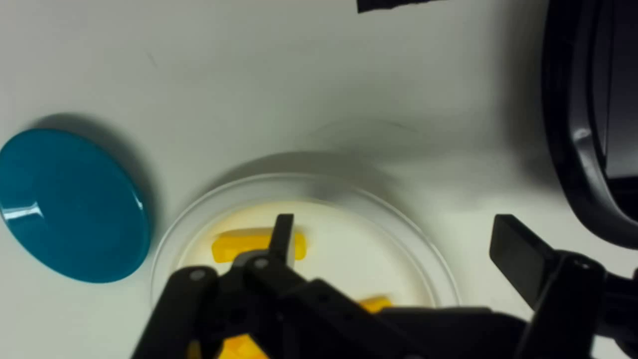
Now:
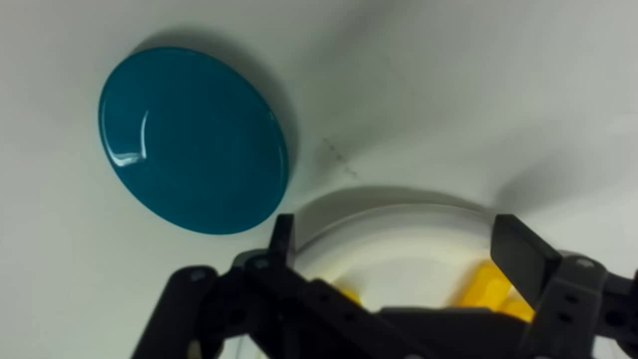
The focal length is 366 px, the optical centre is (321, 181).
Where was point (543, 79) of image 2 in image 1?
[332, 254]
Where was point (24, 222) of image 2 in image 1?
out of view
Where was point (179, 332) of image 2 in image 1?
on the gripper
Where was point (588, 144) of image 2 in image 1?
hidden
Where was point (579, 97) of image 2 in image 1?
[351, 272]
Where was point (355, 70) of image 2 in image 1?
[215, 201]
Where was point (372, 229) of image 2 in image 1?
hidden
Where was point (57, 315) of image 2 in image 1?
out of view
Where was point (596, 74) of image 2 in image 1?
[362, 262]
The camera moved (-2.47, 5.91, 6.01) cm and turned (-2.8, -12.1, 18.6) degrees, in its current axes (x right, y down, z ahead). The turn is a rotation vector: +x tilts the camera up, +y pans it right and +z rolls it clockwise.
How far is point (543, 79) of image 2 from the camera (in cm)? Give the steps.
In image 1: (332, 254)
Lens distortion: small
Without the rotation = (332, 254) rotated by (2.8, 12.1, -18.6) degrees = (430, 218)
Parallax in y = 218 − 79 = 139 px
Pixels from centre = 218 − 181 = 37 px
Depth = (focal length × move down − pixels from centre × move ahead) ÷ parallax = (366 × 5.91 − 37 × 6.01) ÷ 139 = (2163.06 − 222.37) ÷ 139 = 1940.69 ÷ 139 = 14.0 cm
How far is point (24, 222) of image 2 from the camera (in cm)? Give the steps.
In image 1: out of view, so can't triangulate
Depth by eye ≈ 23.9 cm
